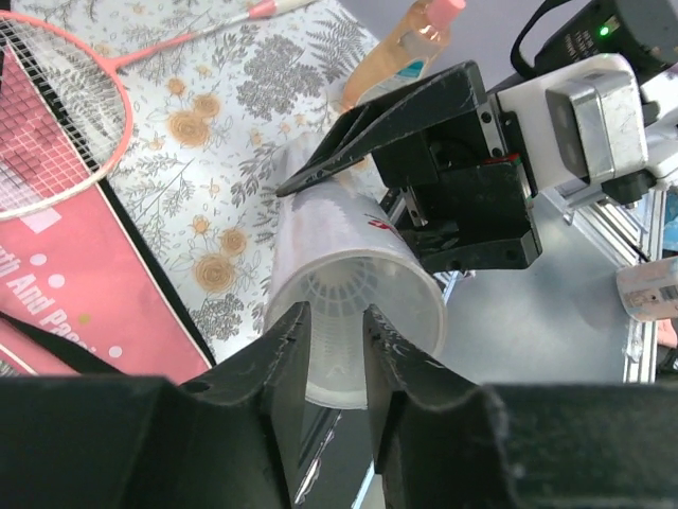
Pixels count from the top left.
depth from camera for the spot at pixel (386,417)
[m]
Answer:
0.086
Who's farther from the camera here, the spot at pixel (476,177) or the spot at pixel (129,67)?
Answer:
spot at pixel (129,67)
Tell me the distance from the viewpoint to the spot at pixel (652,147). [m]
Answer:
0.180
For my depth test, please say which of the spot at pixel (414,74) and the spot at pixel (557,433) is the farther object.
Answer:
spot at pixel (414,74)
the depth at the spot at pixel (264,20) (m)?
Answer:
0.572
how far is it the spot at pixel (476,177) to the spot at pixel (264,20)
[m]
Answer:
0.479
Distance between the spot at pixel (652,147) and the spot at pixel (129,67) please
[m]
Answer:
0.492
